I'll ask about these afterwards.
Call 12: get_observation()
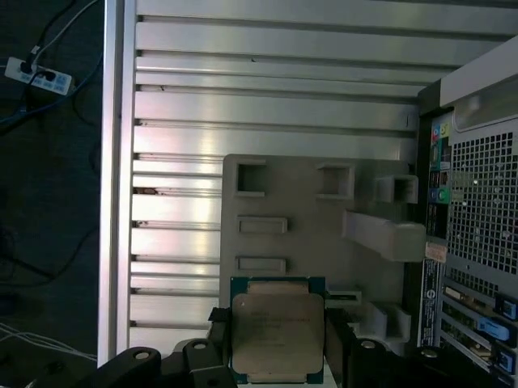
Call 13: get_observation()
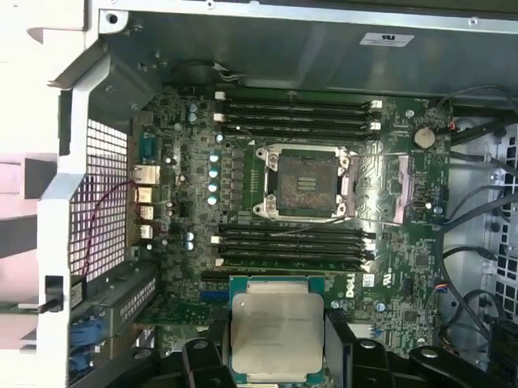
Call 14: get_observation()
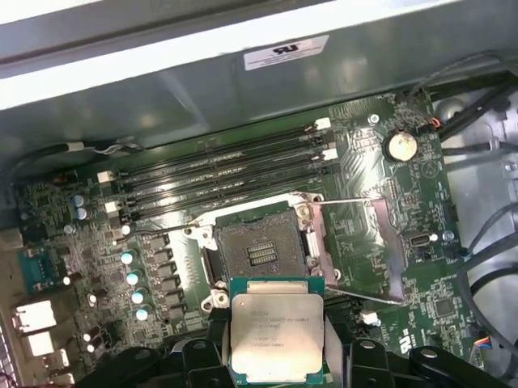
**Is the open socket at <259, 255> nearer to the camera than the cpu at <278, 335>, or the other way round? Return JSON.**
{"answer": "cpu"}

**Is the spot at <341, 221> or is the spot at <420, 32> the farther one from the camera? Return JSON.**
{"answer": "spot at <341, 221>"}

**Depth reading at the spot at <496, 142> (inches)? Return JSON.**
{"answer_in": 9.5}

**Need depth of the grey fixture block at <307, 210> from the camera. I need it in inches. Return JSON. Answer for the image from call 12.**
{"answer_in": 14.6}

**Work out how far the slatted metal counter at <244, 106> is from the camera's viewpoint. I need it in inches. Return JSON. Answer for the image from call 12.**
{"answer_in": 14.6}

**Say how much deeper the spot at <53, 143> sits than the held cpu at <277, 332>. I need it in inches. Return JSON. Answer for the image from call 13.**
{"answer_in": 7.1}

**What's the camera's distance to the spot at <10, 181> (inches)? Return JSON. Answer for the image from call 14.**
{"answer_in": 7.5}

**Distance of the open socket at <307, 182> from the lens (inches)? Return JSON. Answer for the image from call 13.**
{"answer_in": 12.5}

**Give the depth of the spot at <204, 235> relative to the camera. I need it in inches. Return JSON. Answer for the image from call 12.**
{"answer_in": 14.8}

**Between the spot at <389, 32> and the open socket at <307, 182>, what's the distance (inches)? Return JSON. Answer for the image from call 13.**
{"answer_in": 6.0}

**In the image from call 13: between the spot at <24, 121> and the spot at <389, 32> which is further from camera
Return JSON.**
{"answer": "spot at <24, 121>"}

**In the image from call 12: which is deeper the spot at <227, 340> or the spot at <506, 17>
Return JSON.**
{"answer": "spot at <506, 17>"}

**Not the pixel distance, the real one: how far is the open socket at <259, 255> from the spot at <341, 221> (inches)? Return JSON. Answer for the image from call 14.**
{"answer_in": 2.5}

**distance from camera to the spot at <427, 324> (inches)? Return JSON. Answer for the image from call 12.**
{"answer_in": 14.5}

